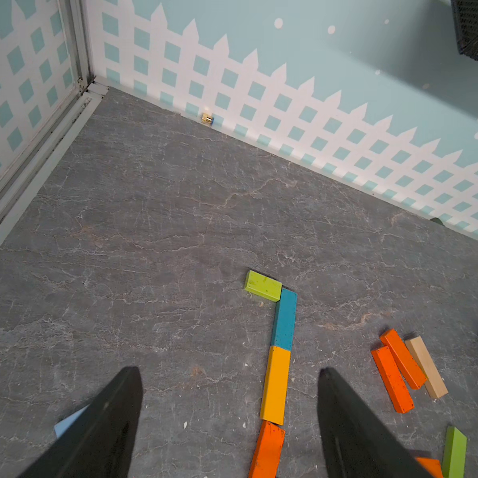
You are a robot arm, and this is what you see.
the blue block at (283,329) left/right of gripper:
right
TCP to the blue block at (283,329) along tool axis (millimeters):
245
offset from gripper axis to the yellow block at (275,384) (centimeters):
7 right and 26 down
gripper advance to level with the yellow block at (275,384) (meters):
0.18
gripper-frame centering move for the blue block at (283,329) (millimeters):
88 right and 227 down
